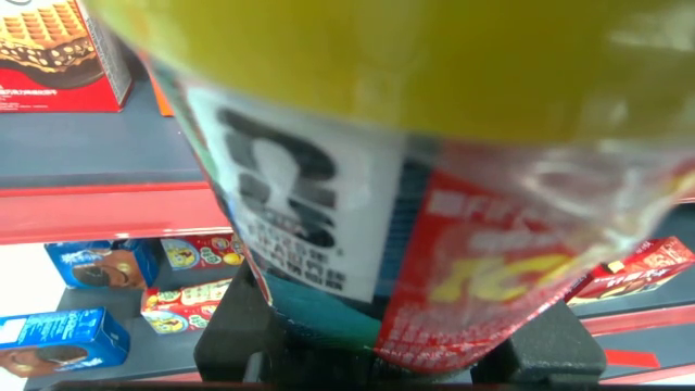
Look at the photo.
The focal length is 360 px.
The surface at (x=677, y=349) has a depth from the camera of 698 millimeters.
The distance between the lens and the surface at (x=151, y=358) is 535 millimeters.
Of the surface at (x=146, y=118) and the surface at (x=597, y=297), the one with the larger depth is the surface at (x=597, y=297).
